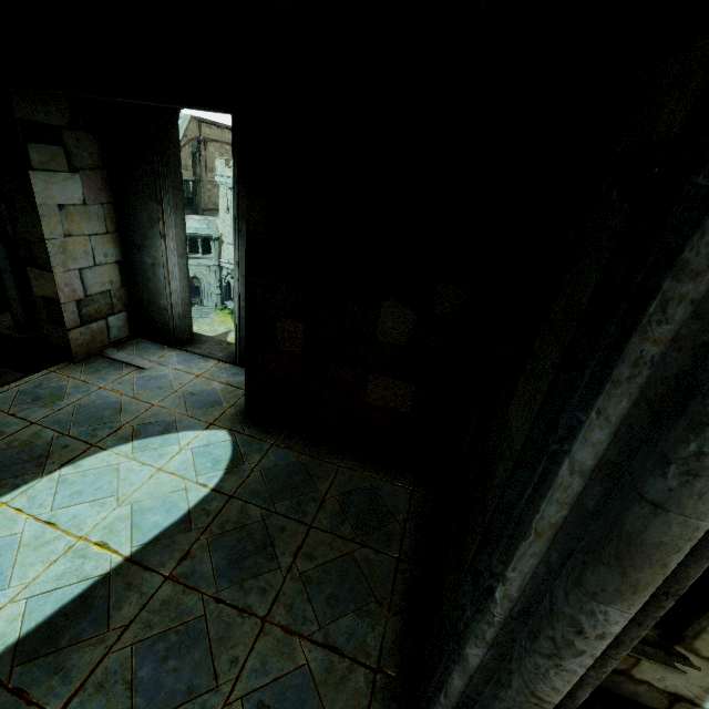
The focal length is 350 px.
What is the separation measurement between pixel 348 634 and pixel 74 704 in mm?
1859

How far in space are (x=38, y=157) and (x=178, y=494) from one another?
15.2 ft

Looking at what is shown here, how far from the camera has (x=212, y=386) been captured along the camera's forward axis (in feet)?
18.7

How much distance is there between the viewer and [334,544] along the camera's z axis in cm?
355

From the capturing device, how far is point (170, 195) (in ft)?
18.1

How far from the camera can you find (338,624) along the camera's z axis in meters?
2.93

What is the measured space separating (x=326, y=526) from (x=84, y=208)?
5.63 meters

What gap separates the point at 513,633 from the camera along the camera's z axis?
1.25m

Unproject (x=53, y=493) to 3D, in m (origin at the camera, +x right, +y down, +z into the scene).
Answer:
(-3.08, 1.42, 3.62)

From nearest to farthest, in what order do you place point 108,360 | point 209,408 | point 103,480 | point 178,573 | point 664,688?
point 664,688 → point 178,573 → point 103,480 → point 209,408 → point 108,360

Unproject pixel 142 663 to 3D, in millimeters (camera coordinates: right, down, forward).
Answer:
(-1518, 2208, 2537)

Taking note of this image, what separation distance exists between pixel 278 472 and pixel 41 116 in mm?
5354

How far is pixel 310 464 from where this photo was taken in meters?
4.47

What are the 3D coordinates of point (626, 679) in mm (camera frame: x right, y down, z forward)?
(1663, 1988, 2168)

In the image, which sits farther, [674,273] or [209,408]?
[209,408]

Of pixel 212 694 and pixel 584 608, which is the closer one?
pixel 584 608

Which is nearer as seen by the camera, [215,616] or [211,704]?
[211,704]

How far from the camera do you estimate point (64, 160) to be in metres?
4.83

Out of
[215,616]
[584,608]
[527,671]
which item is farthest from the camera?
[215,616]

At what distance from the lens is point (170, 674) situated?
8.21ft

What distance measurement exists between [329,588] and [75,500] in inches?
107

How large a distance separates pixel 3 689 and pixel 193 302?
45817 mm

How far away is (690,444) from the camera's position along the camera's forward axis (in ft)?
2.41
